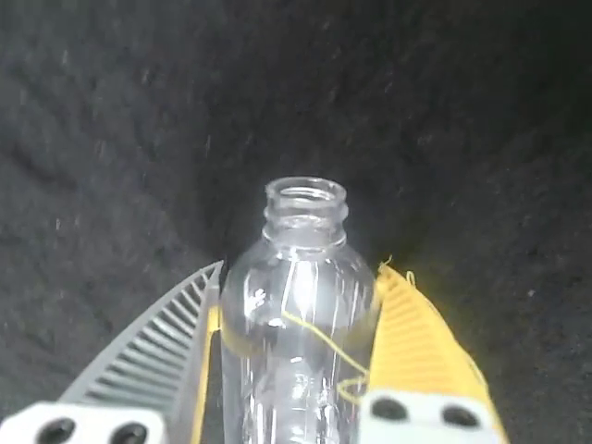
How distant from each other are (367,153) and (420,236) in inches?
1.20

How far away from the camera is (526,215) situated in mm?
121

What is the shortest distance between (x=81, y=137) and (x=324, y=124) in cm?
6.5

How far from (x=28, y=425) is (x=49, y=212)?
0.226 ft

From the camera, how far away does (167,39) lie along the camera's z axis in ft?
0.342

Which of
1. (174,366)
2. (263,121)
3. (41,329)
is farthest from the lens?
(41,329)

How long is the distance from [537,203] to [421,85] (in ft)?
0.160

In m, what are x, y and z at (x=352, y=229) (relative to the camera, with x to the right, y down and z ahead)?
(0.020, 0.004, 0.123)

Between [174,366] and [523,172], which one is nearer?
[174,366]

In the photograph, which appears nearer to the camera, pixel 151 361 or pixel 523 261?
pixel 151 361

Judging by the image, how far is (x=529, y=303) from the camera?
0.133 meters

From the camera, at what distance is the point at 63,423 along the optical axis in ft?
0.232

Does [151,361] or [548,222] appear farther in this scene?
[548,222]

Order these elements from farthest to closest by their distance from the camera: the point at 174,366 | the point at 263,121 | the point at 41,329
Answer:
the point at 41,329, the point at 263,121, the point at 174,366

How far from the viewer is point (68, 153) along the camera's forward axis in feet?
0.377

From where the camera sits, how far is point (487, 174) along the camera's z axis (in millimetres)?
116

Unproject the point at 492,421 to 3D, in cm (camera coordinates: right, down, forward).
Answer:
(3.6, 3.6, 7.3)

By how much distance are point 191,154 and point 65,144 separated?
0.112 feet

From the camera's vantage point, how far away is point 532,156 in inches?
4.48

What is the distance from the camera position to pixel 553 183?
117 mm

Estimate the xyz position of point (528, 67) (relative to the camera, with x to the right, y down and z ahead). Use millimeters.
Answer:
(60, -37, 104)

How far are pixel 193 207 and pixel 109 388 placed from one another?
5.4cm

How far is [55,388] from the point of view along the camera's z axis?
15.0cm
